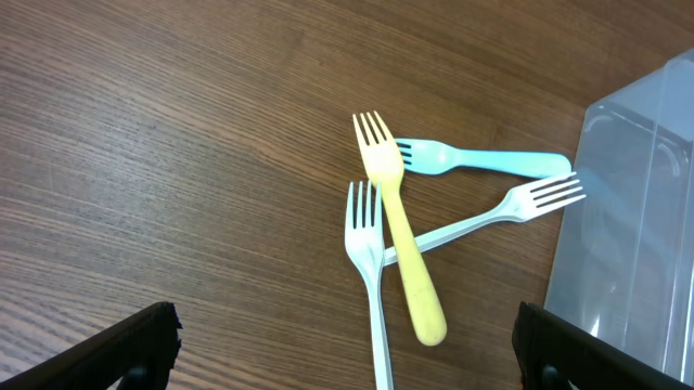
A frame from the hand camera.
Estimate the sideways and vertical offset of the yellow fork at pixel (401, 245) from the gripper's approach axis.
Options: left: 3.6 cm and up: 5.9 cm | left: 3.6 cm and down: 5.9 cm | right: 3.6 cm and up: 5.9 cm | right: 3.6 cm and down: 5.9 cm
right: 3.6 cm and down: 5.9 cm

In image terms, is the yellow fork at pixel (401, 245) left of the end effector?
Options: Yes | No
No

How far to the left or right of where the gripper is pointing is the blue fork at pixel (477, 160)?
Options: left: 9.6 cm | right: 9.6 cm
right: 9.6 cm

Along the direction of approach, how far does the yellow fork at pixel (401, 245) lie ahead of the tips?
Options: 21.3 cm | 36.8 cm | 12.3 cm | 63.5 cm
12.3 cm

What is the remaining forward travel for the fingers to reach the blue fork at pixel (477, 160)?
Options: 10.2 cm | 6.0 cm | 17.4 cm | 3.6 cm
17.4 cm

